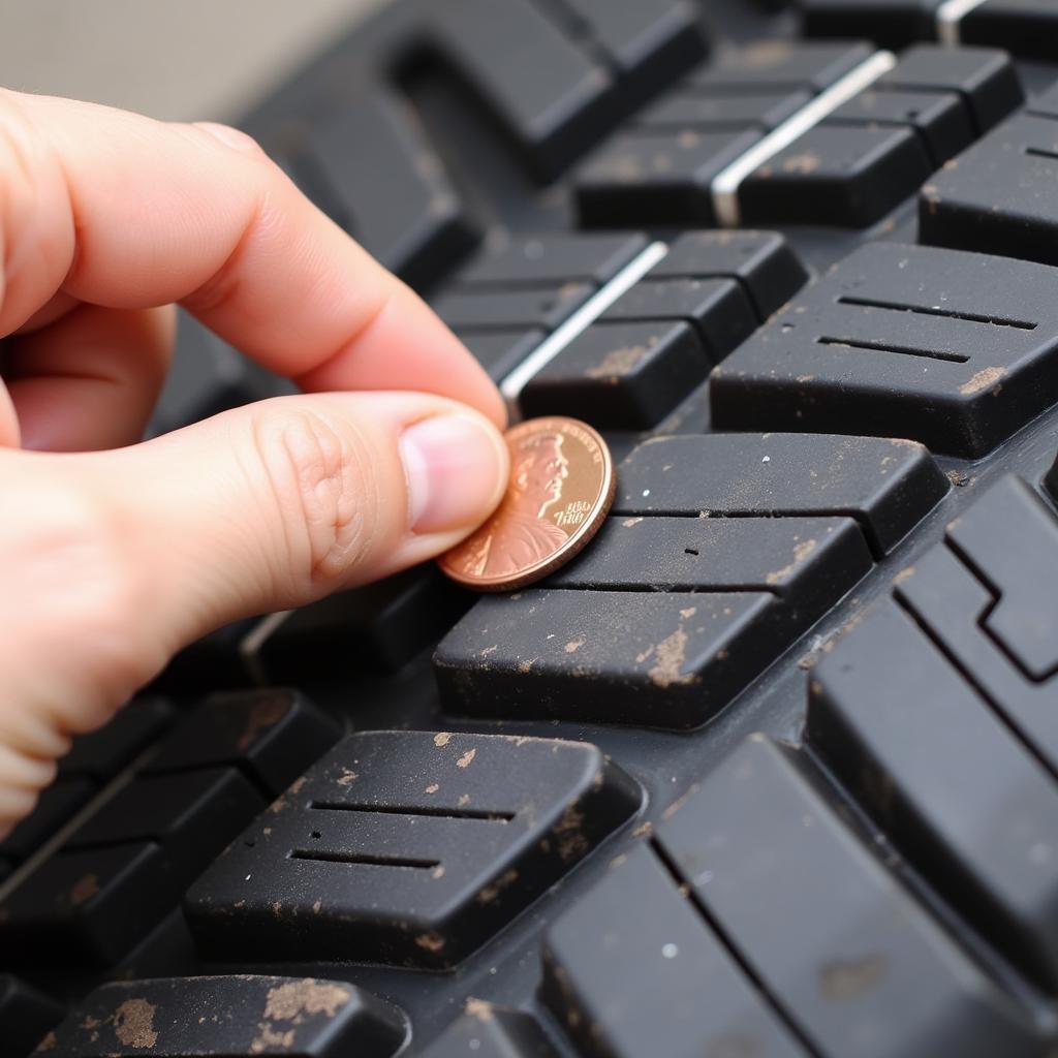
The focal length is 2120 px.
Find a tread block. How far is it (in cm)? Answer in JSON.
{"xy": [409, 846], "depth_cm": 18.1}
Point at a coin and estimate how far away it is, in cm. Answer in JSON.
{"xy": [538, 507], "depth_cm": 20.7}
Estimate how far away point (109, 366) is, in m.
0.224
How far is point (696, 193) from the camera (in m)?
0.246
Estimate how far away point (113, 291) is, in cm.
21.0
